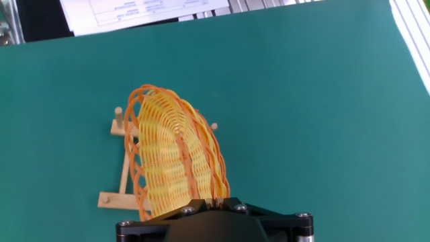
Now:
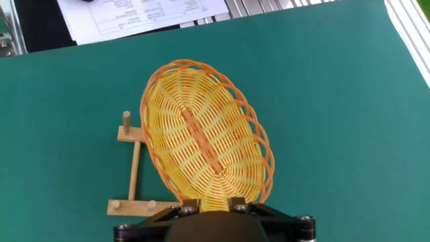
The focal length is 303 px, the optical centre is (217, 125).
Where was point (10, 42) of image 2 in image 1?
[7, 31]
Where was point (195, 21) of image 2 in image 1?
[194, 15]
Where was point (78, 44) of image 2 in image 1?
[76, 34]
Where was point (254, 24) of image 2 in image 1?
[254, 20]
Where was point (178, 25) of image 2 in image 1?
[177, 19]
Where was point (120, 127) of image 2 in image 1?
[114, 120]
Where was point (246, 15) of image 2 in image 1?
[246, 9]
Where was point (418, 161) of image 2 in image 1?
[411, 165]
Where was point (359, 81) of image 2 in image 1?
[358, 81]
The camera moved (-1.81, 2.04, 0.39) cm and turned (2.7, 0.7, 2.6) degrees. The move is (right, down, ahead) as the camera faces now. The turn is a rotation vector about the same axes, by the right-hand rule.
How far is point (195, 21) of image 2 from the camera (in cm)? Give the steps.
In image 1: (194, 15)
Lens distortion: small
With the camera's turn undone = (194, 15) rotated by (-2.7, -0.7, -2.6) degrees = (186, 32)
Disparity in y = 32 - 21 = 11 px
Pixels from centre = 32 - 125 = -93 px
Depth = (focal length * move down - pixels from centre * move ahead) / disparity = (303 * 2.04 - (-93) * 0.39) / 11 = (618.12 - (-36.27)) / 11 = 654.39 / 11 = 59.5 cm
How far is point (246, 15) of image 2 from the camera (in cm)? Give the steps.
In image 1: (246, 9)
Lens distortion: small
With the camera's turn undone = (246, 9) rotated by (-2.7, -0.7, -2.6) degrees = (237, 24)
Disparity in x = 237 - 246 = -9 px, too small to triangulate
Depth by eye ≈ 64.1 cm
